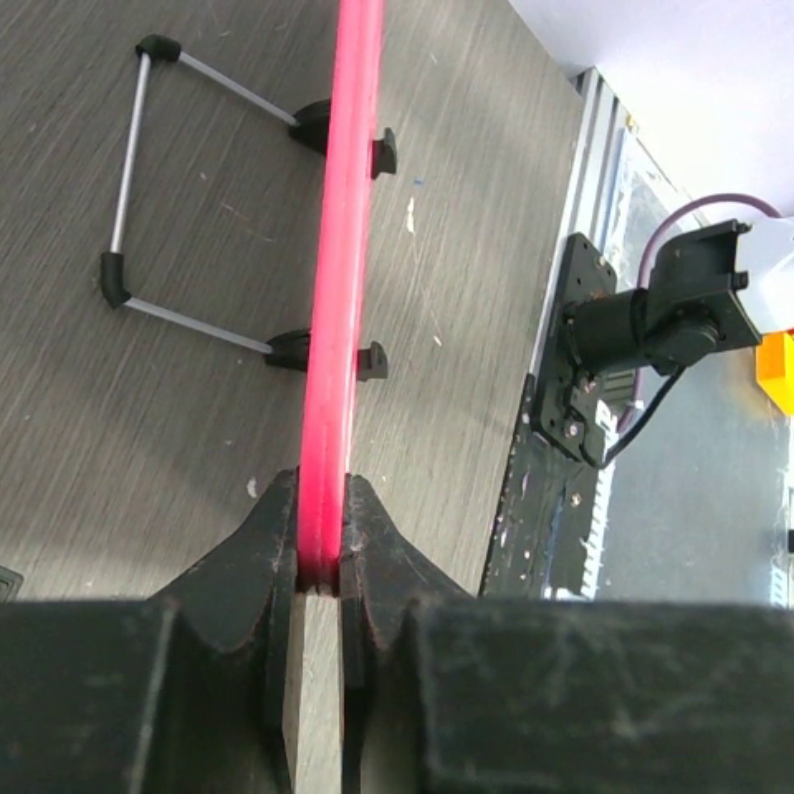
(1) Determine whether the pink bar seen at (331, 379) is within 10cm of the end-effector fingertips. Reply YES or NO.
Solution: YES
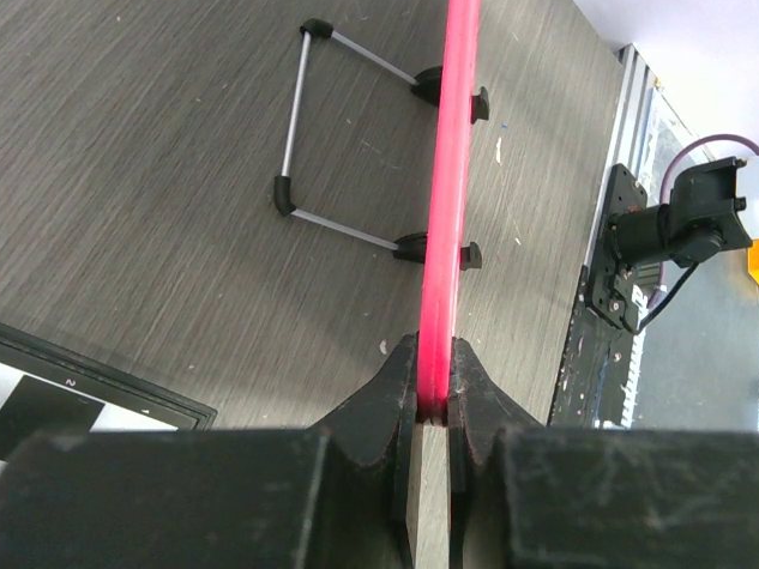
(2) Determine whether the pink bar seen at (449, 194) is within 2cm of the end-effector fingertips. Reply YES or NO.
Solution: NO
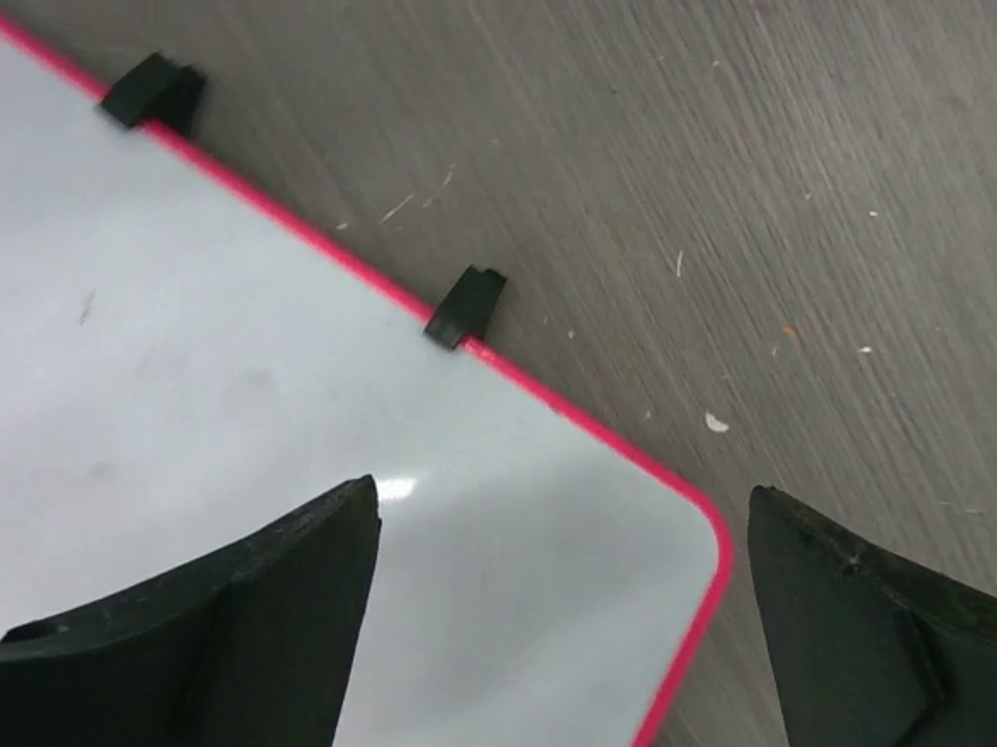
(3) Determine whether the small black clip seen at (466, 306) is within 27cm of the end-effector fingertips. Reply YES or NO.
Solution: YES
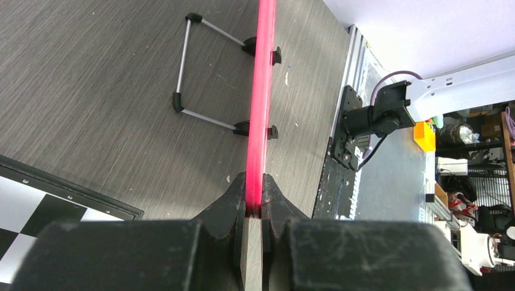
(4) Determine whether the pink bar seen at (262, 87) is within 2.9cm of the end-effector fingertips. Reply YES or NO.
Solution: NO
